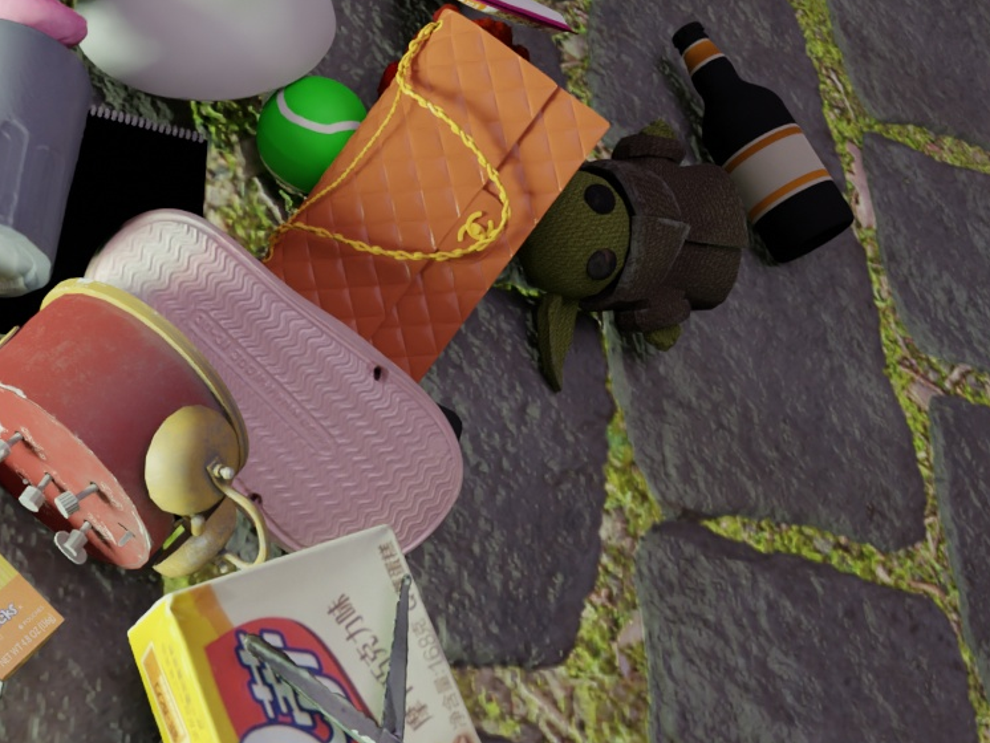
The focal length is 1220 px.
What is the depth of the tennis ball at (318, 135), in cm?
69.0
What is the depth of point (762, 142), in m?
0.83
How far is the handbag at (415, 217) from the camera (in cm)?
64.9
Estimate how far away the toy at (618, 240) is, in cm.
73.7
